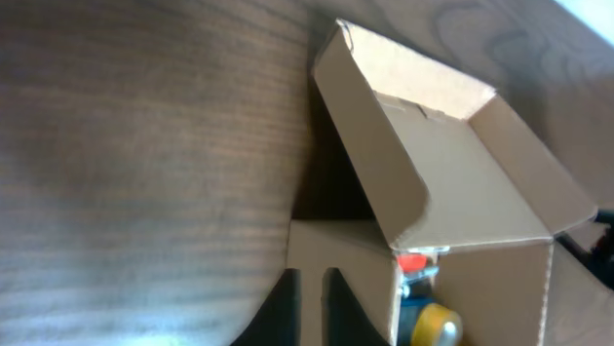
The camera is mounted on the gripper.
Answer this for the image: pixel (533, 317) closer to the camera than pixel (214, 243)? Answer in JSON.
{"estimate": false}

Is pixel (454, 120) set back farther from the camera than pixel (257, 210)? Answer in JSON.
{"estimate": true}

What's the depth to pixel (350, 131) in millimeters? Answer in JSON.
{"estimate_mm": 182}

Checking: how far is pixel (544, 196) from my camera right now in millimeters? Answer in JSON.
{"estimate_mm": 262}

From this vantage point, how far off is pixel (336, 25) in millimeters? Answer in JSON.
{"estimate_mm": 201}

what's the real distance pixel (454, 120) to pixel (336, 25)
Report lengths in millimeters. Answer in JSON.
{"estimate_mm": 171}

